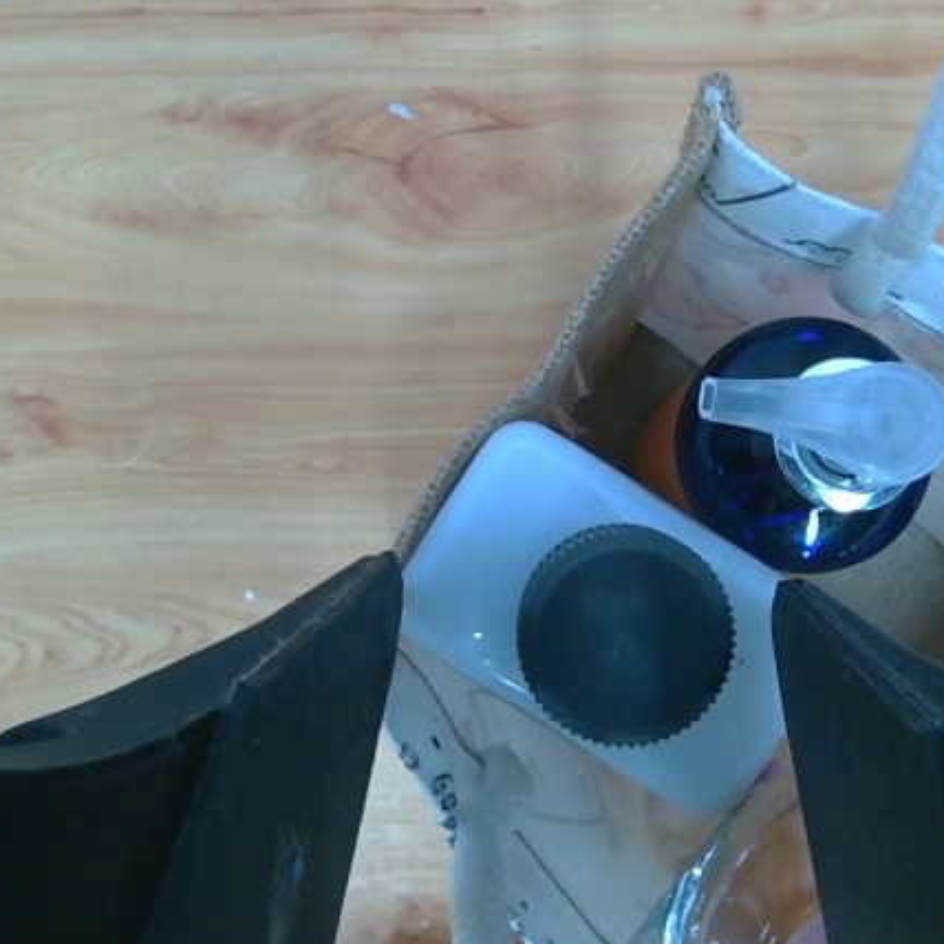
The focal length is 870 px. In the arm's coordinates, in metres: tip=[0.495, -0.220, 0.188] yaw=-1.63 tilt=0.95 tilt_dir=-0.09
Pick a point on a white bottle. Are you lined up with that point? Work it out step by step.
White bottle: pixel (477, 561)
Spot straight below the gripper: (587, 589)
Error right in the picture ≈ -0.019 m
Error up in the picture ≈ 0.005 m
Picture right, in the arm's axes = (cos(yaw), sin(yaw)) = (cos(-1.63), sin(-1.63)) = (-0.059, -0.998)
Picture up, in the arm's axes = (-sin(yaw), cos(yaw)) = (0.998, -0.059)
Move = error right * picture right + error up * picture up = -0.019 * (-0.059, -0.998) + 0.005 * (0.998, -0.059) = (0.006, 0.019) m
New position = tip + move = (0.495, -0.220) + (0.006, 0.019) = (0.501, -0.201) m
Length of the move = sqrt(0.006^2 + 0.019^2) = 0.01992 m
Lined up (within 0.02 m)? 0.01992 < 0.02, so yes
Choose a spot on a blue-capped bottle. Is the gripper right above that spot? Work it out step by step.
Blue-capped bottle: pixel (810, 442)
Spot straight below the gripper: (587, 589)
Error right in the picture ≈ 0.035 m
Error up in the picture ≈ 0.025 m
Picture right, in the arm's axes = (cos(yaw), sin(yaw)) = (cos(-1.63), sin(-1.63)) = (-0.059, -0.998)
Picture up, in the arm's axes = (-sin(yaw), cos(yaw)) = (0.998, -0.059)
Move = error right * picture right + error up * picture up = 0.035 * (-0.059, -0.998) + 0.025 * (0.998, -0.059) = (0.023, -0.036) m
New position = tip + move = (0.495, -0.220) + (0.023, -0.036) = (0.518, -0.256) m
Length of the move = sqrt(0.023^2 + (-0.036)^2) = 0.043 m
Lined up (within 0.02 m)? 0.043 >= 0.02, so no
